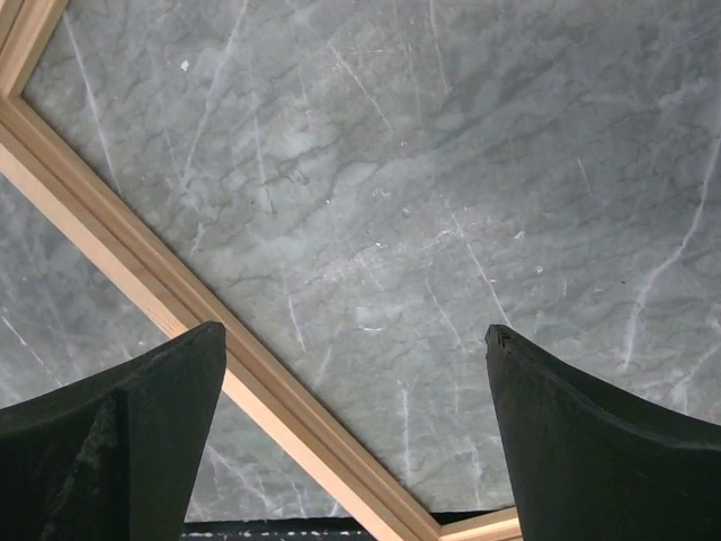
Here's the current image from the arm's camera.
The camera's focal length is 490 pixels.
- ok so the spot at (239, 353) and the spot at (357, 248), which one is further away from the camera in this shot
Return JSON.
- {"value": "spot at (239, 353)"}
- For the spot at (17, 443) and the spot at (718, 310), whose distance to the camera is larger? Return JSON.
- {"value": "spot at (718, 310)"}
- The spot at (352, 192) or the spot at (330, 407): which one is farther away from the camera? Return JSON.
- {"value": "spot at (330, 407)"}
